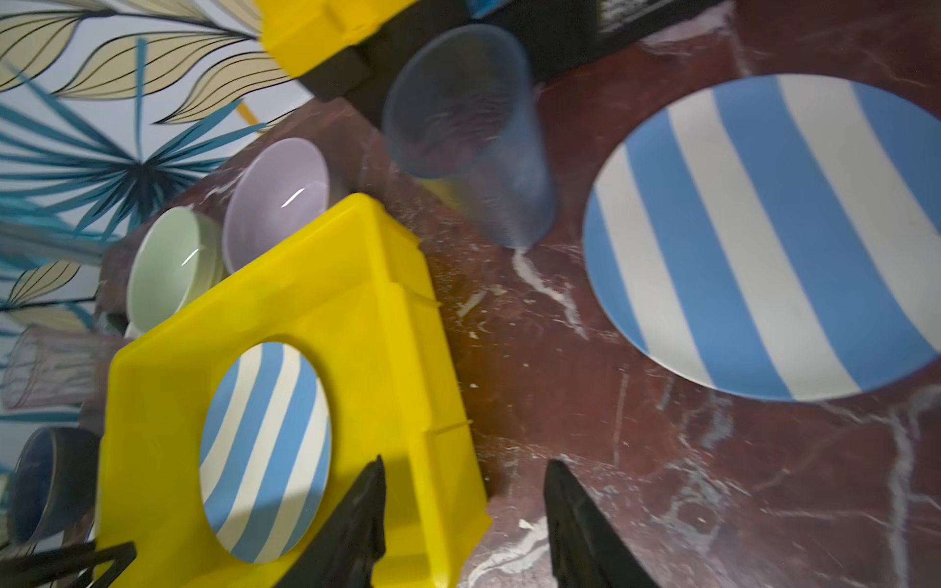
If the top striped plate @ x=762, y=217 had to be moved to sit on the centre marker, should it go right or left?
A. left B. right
A
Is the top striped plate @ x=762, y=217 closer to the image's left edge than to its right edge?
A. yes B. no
B
